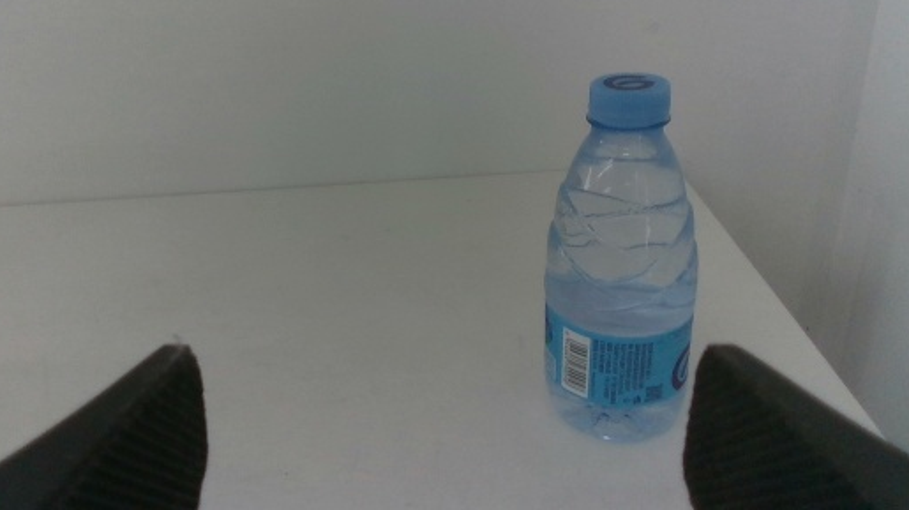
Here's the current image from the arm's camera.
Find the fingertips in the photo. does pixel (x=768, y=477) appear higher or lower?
Lower.
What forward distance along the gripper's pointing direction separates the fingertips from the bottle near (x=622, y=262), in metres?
0.204 metres forward.
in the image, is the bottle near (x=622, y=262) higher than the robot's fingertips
Yes.
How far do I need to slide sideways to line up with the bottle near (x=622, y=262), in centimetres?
8.4 centimetres to the right.
